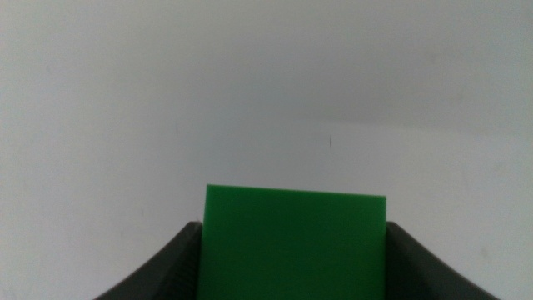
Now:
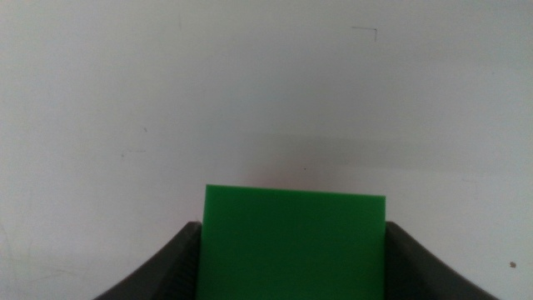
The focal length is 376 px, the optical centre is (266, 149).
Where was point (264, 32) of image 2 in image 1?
[242, 130]
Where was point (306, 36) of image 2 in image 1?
[276, 134]
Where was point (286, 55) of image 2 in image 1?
[260, 149]
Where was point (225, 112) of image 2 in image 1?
hidden
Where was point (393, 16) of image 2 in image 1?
[344, 121]
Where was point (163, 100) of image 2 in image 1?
[158, 183]
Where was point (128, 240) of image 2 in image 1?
out of view
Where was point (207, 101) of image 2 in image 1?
[195, 185]
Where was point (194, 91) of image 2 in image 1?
[184, 176]
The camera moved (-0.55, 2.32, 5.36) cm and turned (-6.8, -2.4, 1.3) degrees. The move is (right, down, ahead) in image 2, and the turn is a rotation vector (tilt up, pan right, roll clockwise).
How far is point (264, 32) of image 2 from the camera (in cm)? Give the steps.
Match in image 1: (242, 130)
Lens distortion: small
With the camera's turn undone = (242, 130) rotated by (6.8, 2.4, -1.3) degrees = (257, 85)
Disparity in y = 85 - 32 = 53 px
Pixels from centre = 85 - 149 = -64 px
Depth = (focal length * move down - pixels from centre * move ahead) / disparity = (376 * 2.32 - (-64) * 5.36) / 53 = (872.32 - (-343.04)) / 53 = 1215.36 / 53 = 22.9 cm
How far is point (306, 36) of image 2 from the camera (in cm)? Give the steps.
Match in image 1: (276, 134)
Lens distortion: small
With the camera's turn undone = (276, 134) rotated by (6.8, 2.4, -1.3) degrees = (291, 88)
Disparity in y = 88 - 36 = 52 px
Pixels from centre = 88 - 149 = -61 px
Depth = (focal length * move down - pixels from centre * move ahead) / disparity = (376 * 2.32 - (-61) * 5.36) / 52 = (872.32 - (-326.96)) / 52 = 1199.28 / 52 = 23.1 cm
